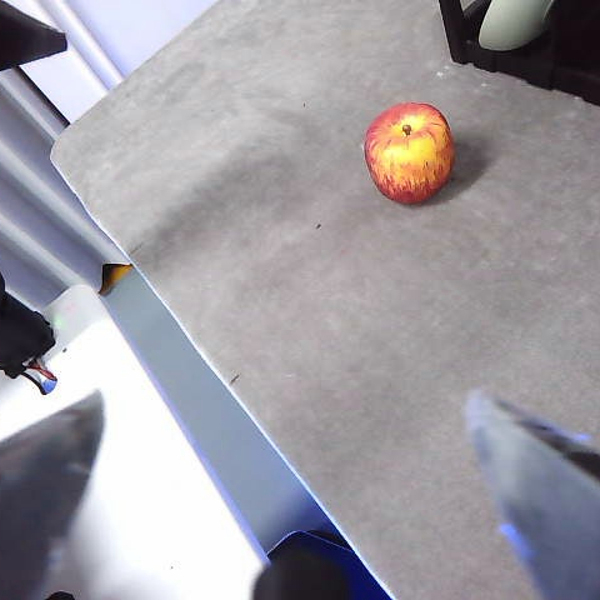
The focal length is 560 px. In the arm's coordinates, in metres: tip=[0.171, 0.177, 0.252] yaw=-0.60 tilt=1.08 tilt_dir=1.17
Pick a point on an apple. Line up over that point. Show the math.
Apple: at (409, 150)
Where the gripper would land: below the image
Gap right in the image ≈ 0.035 m
Gap up in the image ≈ 0.291 m
Image right, in the arm's axes = (cos(yaw), sin(yaw)) = (cos(-0.60), sin(-0.60)) = (0.825, -0.565)
Image up, in the arm's axes = (-sin(yaw), cos(yaw)) = (0.565, 0.825)
Move = gap right × image right + gap up × image up = 0.035 × (0.825, -0.565) + 0.291 × (0.565, 0.825) = (0.193, 0.220) m
New position = tip + move = (0.171, 0.177) + (0.193, 0.220) = (0.364, 0.397) m
Length of the move = √(0.193² + 0.220²) = 0.293 m
Already lined up (within 0.02 m)? 0.293 ≥ 0.02, so no
